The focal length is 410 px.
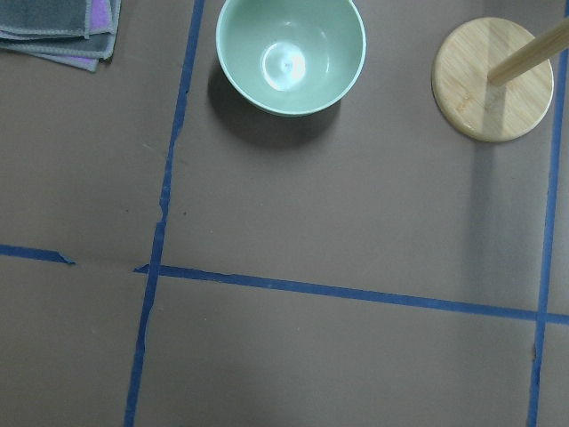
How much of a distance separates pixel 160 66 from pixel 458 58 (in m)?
0.305

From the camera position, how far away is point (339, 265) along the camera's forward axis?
0.413 m

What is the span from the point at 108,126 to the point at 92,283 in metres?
0.151

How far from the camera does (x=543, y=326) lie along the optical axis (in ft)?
1.410

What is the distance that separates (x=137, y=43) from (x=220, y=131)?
11.9cm

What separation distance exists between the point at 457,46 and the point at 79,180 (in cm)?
40.5

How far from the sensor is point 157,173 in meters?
0.401

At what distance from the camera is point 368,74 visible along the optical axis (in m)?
0.426

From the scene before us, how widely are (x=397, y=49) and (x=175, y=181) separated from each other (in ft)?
0.877

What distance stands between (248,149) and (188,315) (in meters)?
0.173

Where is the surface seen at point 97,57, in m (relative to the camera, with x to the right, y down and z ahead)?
(-0.183, -0.150, 0.398)

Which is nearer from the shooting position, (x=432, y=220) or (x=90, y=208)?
(x=90, y=208)

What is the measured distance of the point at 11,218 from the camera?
1.265 feet

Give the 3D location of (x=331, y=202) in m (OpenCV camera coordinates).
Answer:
(0.046, -0.010, 0.416)

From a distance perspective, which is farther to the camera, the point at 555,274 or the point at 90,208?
the point at 555,274

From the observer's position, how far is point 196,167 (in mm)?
405

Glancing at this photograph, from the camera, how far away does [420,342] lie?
16.38 inches

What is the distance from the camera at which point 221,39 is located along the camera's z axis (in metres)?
0.364

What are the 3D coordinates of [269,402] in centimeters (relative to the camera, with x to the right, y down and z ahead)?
(-1.5, 18.5, 39.8)

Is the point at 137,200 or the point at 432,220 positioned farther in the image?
the point at 432,220

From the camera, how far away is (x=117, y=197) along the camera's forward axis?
396mm
